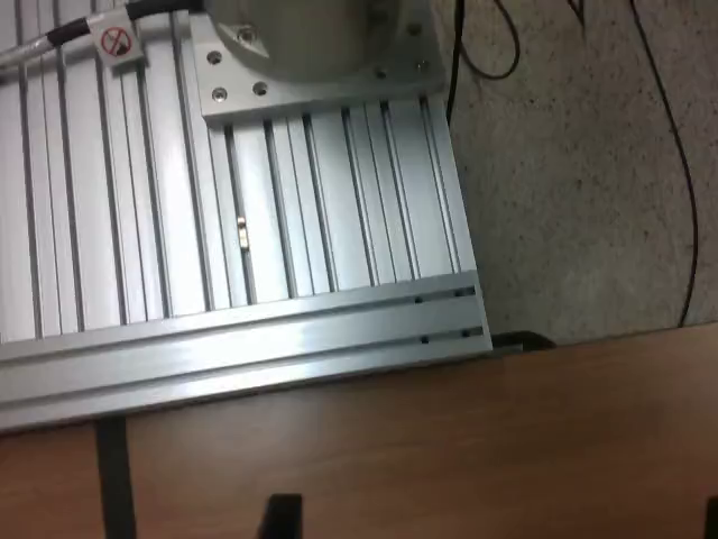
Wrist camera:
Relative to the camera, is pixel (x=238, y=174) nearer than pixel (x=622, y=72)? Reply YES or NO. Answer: YES.
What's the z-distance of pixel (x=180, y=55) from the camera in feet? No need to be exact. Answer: Approximately 2 ft.
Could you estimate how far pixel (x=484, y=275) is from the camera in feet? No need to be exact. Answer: Approximately 4 ft.
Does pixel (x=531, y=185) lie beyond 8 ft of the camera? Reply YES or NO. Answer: NO.
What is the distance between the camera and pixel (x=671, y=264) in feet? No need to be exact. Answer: Approximately 4 ft.
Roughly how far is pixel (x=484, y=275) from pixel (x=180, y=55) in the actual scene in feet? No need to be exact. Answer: Approximately 3 ft.
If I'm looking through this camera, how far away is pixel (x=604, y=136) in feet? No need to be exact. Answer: Approximately 4 ft.
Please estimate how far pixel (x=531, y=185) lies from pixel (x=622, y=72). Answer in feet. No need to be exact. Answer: Approximately 1 ft.
